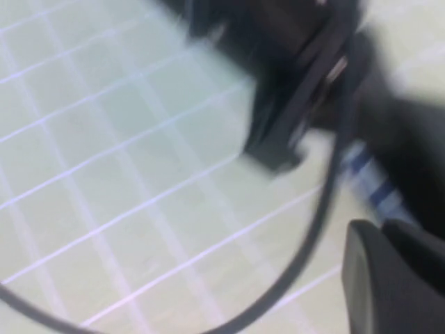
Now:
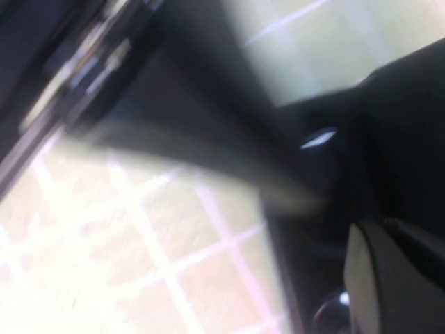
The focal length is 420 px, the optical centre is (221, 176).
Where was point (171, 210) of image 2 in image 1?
[281, 242]
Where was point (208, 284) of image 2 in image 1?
[326, 309]
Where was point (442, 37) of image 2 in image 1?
out of view
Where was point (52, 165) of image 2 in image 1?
[168, 212]
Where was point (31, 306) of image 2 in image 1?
out of view
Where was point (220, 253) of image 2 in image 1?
[333, 278]
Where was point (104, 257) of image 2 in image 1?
[222, 292]
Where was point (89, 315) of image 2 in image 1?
out of view
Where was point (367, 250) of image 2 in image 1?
on the gripper
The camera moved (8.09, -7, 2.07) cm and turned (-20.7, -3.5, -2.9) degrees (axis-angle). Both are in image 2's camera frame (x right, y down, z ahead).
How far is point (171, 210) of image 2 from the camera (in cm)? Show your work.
Match in image 1: (281, 242)
Lens distortion: small
With the camera's turn undone = (281, 242) rotated by (20.7, 3.5, 2.9) degrees = (309, 92)
Shift in x = 309 - 171 = 138 px
Pixels from centre = 309 - 221 = 88 px
Depth = (focal length * move right - pixels from centre * move ahead) / shift = (420 * 8.09 - 88 * 2.07) / 138 = (3397.8 - 182.16) / 138 = 3215.64 / 138 = 23.3 cm
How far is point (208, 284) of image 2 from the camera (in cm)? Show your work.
Match in image 1: (326, 309)
Lens distortion: small
With the camera's turn undone = (326, 309) rotated by (20.7, 3.5, 2.9) degrees = (345, 159)
Shift in x = 345 - 208 = 137 px
Pixels from centre = 345 - 221 = 124 px
Depth = (focal length * move right - pixels from centre * move ahead) / shift = (420 * 8.09 - 124 * 2.07) / 137 = (3397.8 - 256.68) / 137 = 3141.12 / 137 = 22.9 cm
